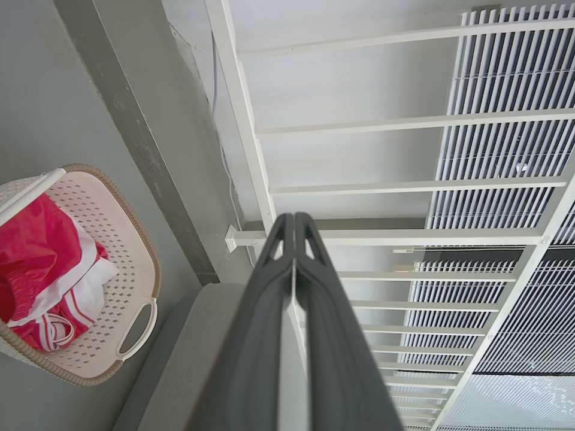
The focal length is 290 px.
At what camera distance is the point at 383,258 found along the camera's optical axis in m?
1.153

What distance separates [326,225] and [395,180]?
0.334 metres

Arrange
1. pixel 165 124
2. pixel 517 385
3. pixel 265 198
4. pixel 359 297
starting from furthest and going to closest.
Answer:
pixel 517 385 → pixel 359 297 → pixel 265 198 → pixel 165 124

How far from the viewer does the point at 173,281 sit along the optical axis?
815 millimetres

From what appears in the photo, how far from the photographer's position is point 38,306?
39.7cm

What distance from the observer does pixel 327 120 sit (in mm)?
959

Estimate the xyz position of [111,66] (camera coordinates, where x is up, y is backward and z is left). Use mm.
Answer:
(285, -526, 335)

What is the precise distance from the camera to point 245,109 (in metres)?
0.692

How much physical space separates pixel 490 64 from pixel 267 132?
1.834ft

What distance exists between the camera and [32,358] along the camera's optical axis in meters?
0.311

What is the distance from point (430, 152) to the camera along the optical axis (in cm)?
99.3

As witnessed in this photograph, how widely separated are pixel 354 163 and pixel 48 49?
2.930 feet

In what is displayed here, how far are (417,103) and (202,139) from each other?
2.203 feet

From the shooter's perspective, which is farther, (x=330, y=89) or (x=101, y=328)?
(x=330, y=89)

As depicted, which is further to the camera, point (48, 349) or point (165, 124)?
point (165, 124)

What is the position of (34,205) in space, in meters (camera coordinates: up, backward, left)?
(0.013, -0.366, 0.333)

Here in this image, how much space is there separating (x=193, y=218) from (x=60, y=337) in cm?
41.0

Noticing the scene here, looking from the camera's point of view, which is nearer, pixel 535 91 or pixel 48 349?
pixel 48 349

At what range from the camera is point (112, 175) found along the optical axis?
60.4 centimetres

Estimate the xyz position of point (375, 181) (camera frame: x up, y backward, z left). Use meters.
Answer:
(0.133, -1.098, -0.332)

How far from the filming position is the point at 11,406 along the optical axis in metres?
0.397

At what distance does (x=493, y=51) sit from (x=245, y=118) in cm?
60.5

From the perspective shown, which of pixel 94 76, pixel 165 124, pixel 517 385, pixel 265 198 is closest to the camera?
pixel 94 76
